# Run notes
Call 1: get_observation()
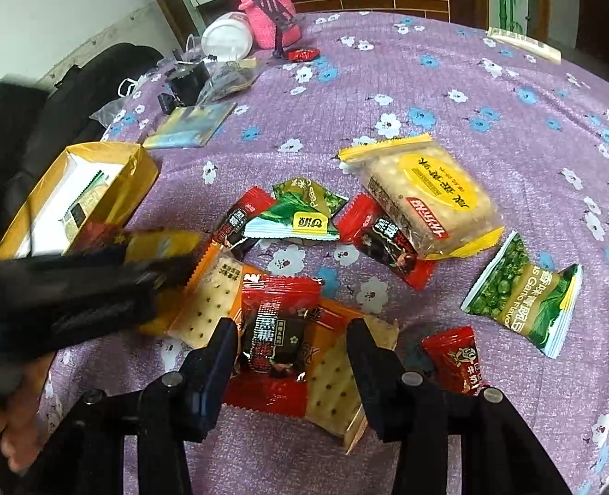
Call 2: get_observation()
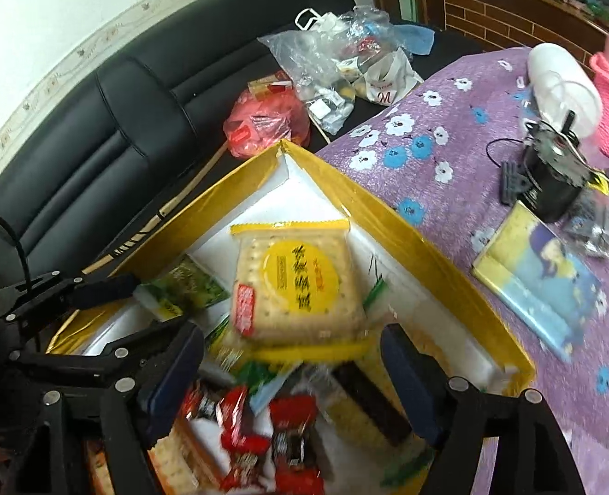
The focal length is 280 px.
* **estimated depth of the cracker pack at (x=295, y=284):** 15.0 centimeters
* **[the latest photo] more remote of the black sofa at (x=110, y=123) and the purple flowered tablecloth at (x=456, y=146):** the black sofa
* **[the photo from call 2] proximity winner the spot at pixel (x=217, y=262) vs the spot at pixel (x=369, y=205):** the spot at pixel (x=369, y=205)
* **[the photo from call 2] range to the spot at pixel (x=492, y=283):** 15.8 centimeters
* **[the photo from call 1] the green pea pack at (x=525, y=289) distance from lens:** 10.9 centimeters
